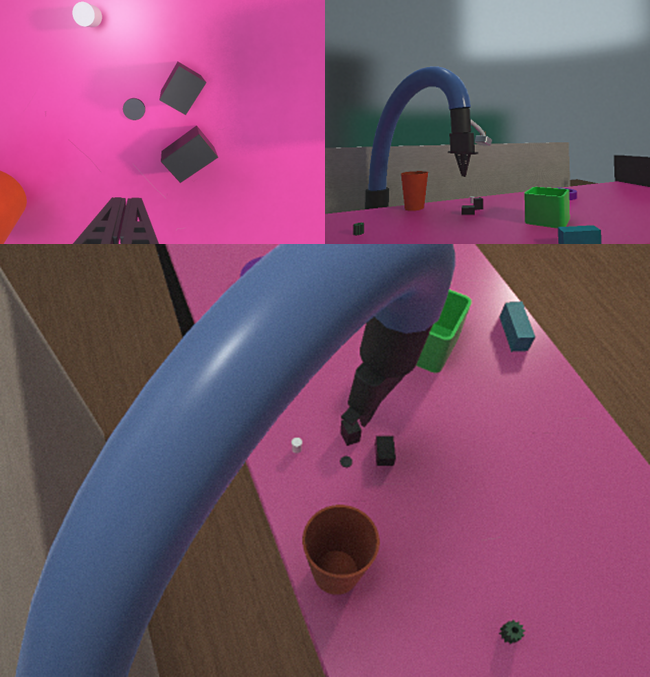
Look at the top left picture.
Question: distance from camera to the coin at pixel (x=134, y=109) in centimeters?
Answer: about 20.6 centimeters

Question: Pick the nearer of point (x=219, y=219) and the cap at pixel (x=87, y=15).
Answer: the cap at pixel (x=87, y=15)

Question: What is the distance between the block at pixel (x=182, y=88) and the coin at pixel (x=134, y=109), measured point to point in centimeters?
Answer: about 5.3 centimeters

